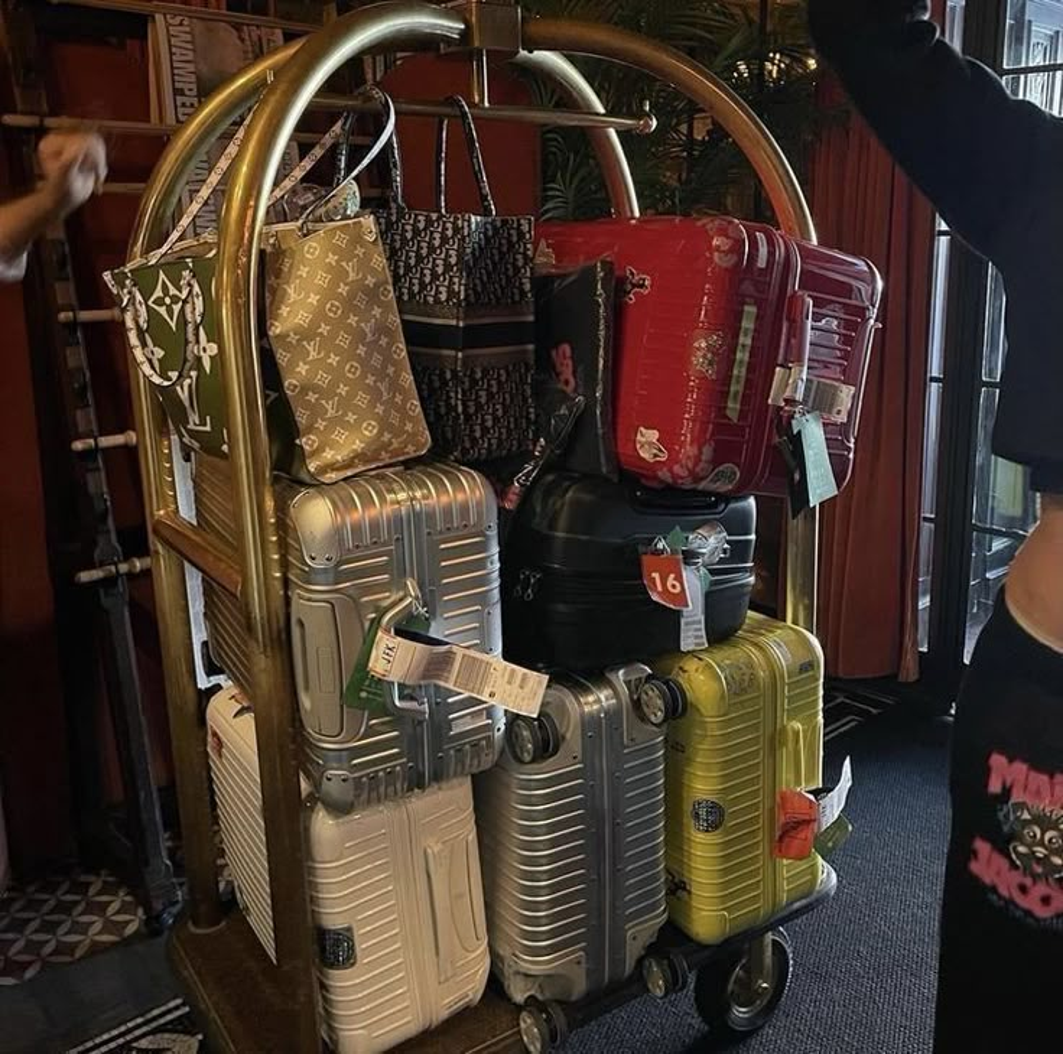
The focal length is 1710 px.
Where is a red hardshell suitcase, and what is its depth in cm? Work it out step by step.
Position in the image: (727, 344)
Edges: (548, 223), (854, 442)
Apparent span = √((854 - 548)² + (442 - 223)²) = 376 px
True span ≈ 51.8 cm
Distance from the camera = focal length · true span / apparent span = 1710 · 51.8 / 376 = 235.6 cm
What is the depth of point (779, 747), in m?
2.662
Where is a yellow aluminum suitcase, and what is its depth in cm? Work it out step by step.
Position in the image: (740, 776)
Edges: (717, 943), (763, 617)
Apparent span = √((763 - 717)² + (943 - 617)²) = 329 px
True span ≈ 51.1 cm
Distance from the camera = focal length · true span / apparent span = 1710 · 51.1 / 329 = 265.6 cm
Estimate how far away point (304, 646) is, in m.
2.197
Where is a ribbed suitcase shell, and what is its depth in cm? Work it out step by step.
Position in the image: (366, 894)
Edges: (210, 706), (461, 1009)
Apparent span = √((461 - 210)² + (1009 - 706)²) = 393 px
True span ≈ 55.0 cm
Distance from the camera = focal length · true span / apparent span = 1710 · 55.0 / 393 = 239.3 cm
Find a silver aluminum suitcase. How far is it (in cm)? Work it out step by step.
Position in the image: (357, 588)
Edges: (354, 478), (403, 793)
Apparent span = √((403 - 354)² + (793 - 478)²) = 319 px
True span ≈ 41.8 cm
Distance from the camera = focal length · true span / apparent span = 1710 · 41.8 / 319 = 224.1 cm
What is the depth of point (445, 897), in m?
2.421
